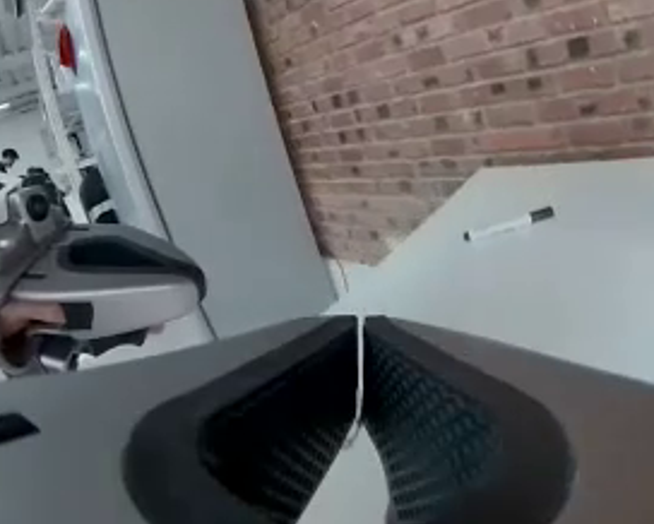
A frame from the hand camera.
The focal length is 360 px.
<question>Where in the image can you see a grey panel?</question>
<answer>(203, 143)</answer>
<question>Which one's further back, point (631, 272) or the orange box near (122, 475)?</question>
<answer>orange box not found</answer>
